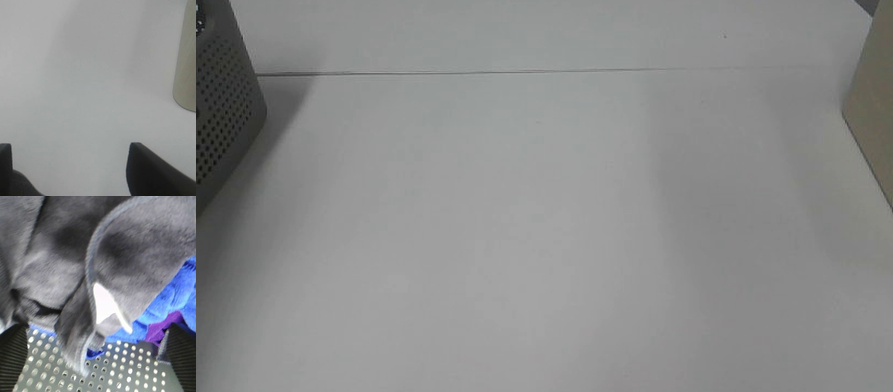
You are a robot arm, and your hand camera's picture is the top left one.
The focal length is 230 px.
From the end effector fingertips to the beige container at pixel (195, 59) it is 10.0 in.
